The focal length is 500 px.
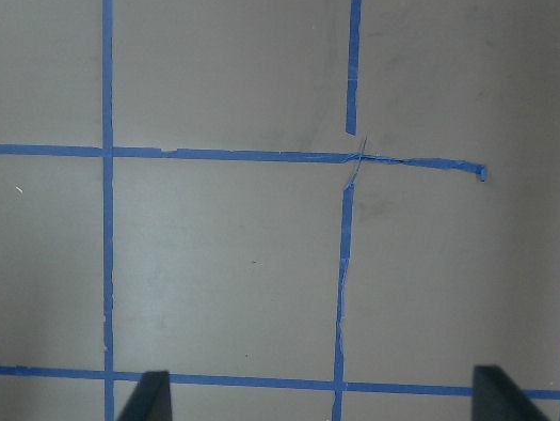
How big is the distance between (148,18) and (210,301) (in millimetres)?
290

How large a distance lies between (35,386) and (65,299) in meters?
0.105

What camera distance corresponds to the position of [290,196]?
0.500 metres

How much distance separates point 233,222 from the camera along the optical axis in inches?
19.93

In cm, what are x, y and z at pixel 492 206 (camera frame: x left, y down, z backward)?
(-21.2, -0.4, -49.5)

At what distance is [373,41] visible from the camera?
0.477 metres

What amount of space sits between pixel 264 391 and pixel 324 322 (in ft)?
0.329

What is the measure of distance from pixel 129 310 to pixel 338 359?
0.226 meters

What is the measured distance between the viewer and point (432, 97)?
48.2cm

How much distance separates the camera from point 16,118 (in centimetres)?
49.9

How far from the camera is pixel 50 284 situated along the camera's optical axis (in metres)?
0.522

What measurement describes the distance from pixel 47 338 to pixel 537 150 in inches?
21.25

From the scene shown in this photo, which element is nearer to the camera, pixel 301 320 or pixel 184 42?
pixel 184 42

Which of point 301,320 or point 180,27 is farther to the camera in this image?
point 301,320

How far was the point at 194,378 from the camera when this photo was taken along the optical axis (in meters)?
0.531

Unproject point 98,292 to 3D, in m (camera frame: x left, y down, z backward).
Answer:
(0.190, 0.086, -0.521)

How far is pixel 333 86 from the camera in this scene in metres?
0.484

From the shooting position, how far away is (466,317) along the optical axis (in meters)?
0.511

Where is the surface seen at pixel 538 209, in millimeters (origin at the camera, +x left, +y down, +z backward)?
(-258, -1, -493)

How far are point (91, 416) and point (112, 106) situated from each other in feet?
1.091

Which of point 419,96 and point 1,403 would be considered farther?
point 1,403
